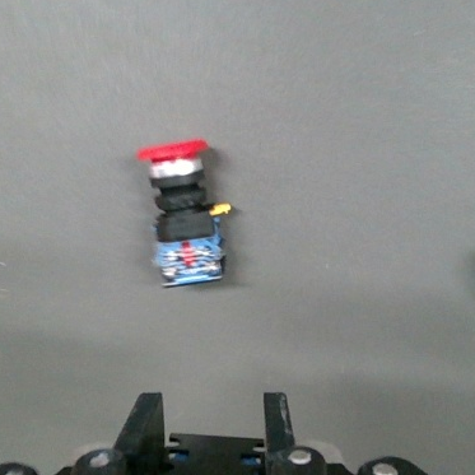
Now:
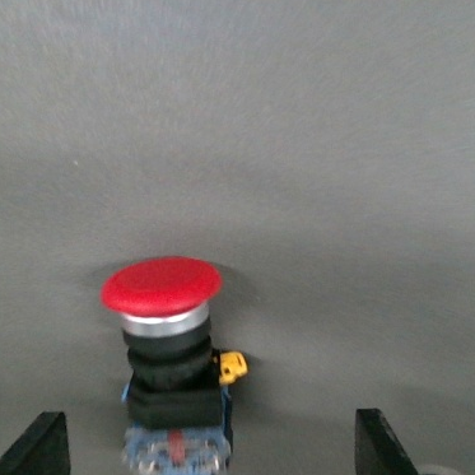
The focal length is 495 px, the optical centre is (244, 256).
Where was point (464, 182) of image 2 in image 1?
[359, 78]
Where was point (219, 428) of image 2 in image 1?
[213, 238]
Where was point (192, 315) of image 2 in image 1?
[191, 164]
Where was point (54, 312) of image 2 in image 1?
[108, 188]
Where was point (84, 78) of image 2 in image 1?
[120, 36]
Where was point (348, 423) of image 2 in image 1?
[305, 253]
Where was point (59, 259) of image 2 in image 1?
[110, 151]
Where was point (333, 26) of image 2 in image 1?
out of view
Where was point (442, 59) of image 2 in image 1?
[334, 2]
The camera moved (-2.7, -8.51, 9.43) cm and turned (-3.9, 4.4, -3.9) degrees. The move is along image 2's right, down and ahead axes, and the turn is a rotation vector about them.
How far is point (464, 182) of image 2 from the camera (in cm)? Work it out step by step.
Same point in image 1: (359, 78)
Lens distortion: small
Corrected for the turn = (359, 78) rotated by (3.9, -4.4, 3.9) degrees = (335, 49)
Parallax in y = 49 - 182 = -133 px
Pixels from centre = 49 - 256 = -207 px
Depth = (focal length × move down - pixels from centre × move ahead) / parallax = (495 × (-8.51) - (-207) × 9.43) / (-133) = (-4212.45 - (-1952.01)) / (-133) = -2260.44 / (-133) = 17.0 cm
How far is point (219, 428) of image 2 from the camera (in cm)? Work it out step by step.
Same point in image 1: (213, 238)
Lens distortion: small
Corrected for the turn = (213, 238) rotated by (3.9, -4.4, 3.9) degrees = (177, 200)
Parallax in y = 200 - 428 = -228 px
Pixels from centre = 200 - 256 = -56 px
Depth = (focal length × move down - pixels from centre × move ahead) / parallax = (495 × (-8.51) - (-56) × 9.43) / (-228) = (-4212.45 - (-528.08)) / (-228) = -3684.37 / (-228) = 16.2 cm
